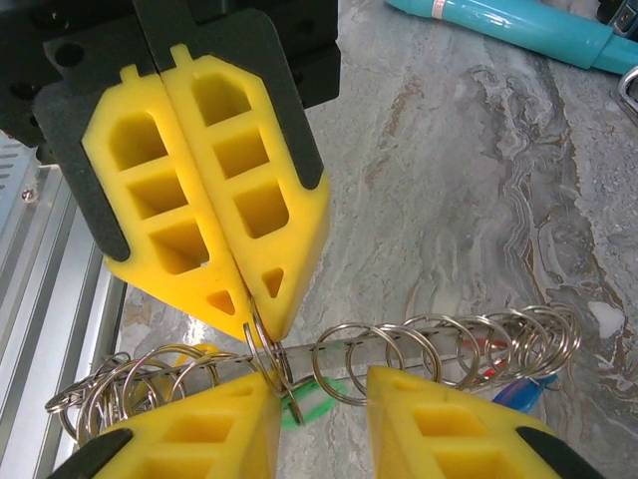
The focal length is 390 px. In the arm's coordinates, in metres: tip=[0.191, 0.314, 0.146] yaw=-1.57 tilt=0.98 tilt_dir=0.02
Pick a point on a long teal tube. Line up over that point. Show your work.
Long teal tube: pixel (576, 40)
Spot straight below the gripper: (331, 433)
Offset right in the picture ≈ 0.201 m
Offset up in the picture ≈ 0.273 m
Picture right, in the arm's axes = (cos(yaw), sin(yaw)) = (cos(-1.57), sin(-1.57)) = (0.001, -1.000)
Picture up, in the arm's axes = (-sin(yaw), cos(yaw)) = (1.000, 0.001)
Move = offset right · picture right + offset up · picture up = 0.201 · (0.001, -1.000) + 0.273 · (1.000, 0.001) = (0.273, -0.201) m
Goal = tip + move = (0.191, 0.314) + (0.273, -0.201) = (0.464, 0.113) m
Distance to move = √(0.273² + (-0.201)²) = 0.339 m
Lined up before the move (within 0.02 m)? 0.339 ≥ 0.02, so no
